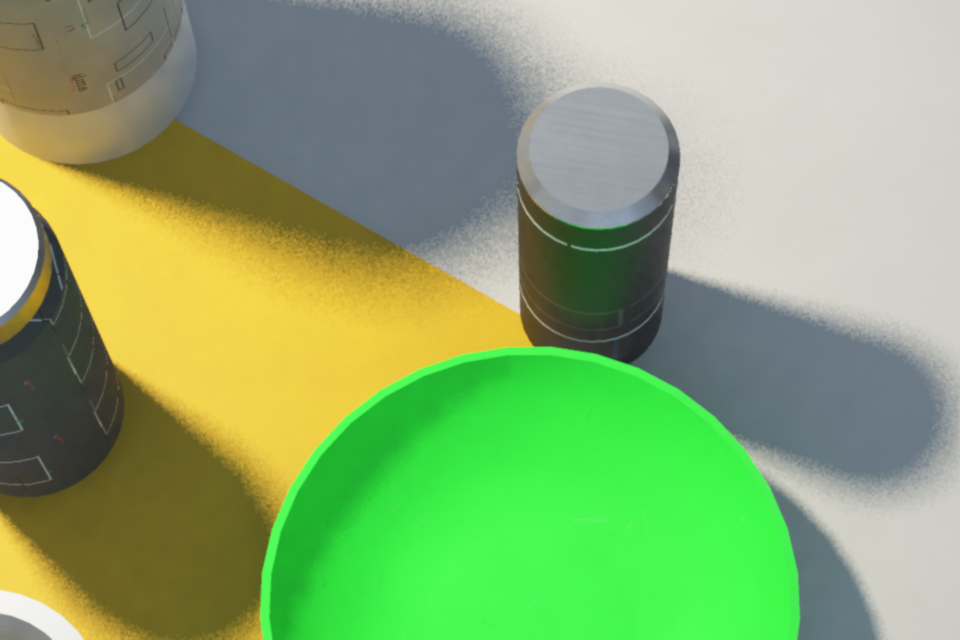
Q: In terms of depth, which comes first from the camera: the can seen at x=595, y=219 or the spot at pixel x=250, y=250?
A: The can seen at x=595, y=219.
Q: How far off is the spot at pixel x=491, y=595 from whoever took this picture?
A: I'd estimate 0.838 meters.
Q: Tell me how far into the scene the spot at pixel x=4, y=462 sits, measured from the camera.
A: 0.821 meters.
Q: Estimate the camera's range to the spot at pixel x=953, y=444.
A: I'd say 0.862 meters.
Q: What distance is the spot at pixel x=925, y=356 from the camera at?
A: Maybe 0.876 meters.
